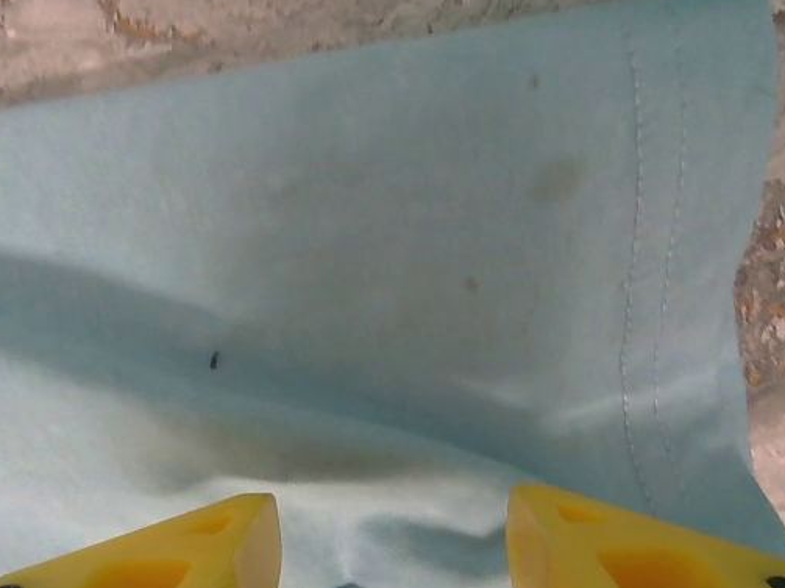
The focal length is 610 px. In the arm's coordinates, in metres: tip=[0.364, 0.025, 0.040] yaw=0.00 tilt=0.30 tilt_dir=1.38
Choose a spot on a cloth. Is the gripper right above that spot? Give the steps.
Cloth: at (451, 251)
Spot straight below the gripper: (385, 463)
Error right in the image ≈ 0.013 m
Error up in the image ≈ 0.039 m
Image right, in the arm's axes = (cos(yaw), sin(yaw)) = (cos(0.00), sin(0.00)) = (1.000, 0.000)
Image up, in the arm's axes = (-sin(yaw), cos(yaw)) = (0.000, 1.000)
Move = error right · image right + error up · image up = 0.013 · (1.000, 0.000) + 0.039 · (0.000, 1.000) = (0.013, 0.039) m
Target = tip + move = (0.364, 0.025) + (0.013, 0.039) = (0.377, 0.064) m
Distance to move = √(0.013² + 0.039²) = 0.041 m
Lined up (within 0.02 m)? 0.041 ≥ 0.02, so no
